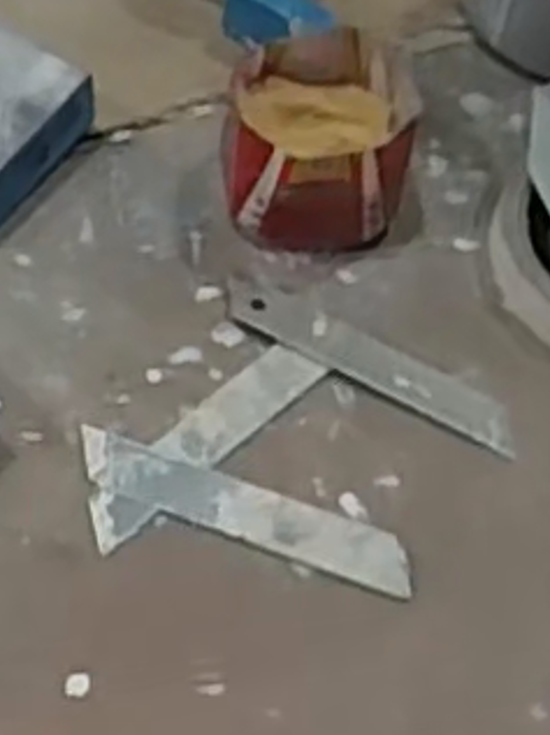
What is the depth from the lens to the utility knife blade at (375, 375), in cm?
44.9
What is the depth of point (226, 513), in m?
0.414
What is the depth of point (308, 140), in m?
0.457
